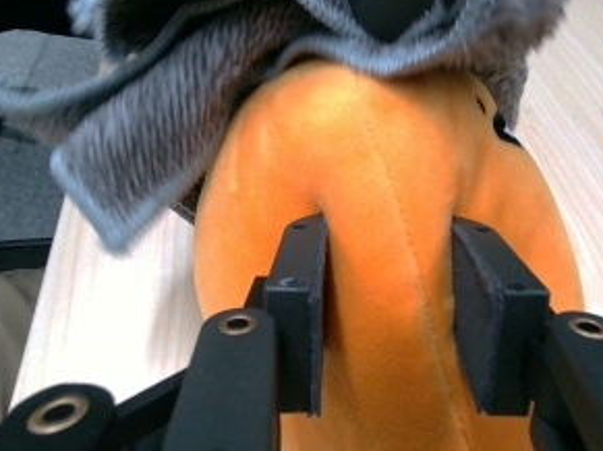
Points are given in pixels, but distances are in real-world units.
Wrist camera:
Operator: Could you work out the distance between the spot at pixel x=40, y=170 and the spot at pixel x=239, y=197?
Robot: 123.4 centimetres
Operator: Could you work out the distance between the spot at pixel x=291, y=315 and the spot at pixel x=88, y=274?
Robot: 16.6 centimetres
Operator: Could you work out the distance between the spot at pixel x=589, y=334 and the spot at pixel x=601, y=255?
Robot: 19.8 centimetres
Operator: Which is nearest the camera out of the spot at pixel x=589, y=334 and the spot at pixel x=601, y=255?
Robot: the spot at pixel x=589, y=334
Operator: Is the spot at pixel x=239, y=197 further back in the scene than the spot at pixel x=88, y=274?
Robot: no
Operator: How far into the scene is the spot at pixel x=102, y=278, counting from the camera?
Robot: 20.8 centimetres
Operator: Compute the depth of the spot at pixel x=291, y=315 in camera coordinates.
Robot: 7.0 centimetres
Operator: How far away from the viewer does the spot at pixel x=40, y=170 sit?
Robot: 115.8 centimetres
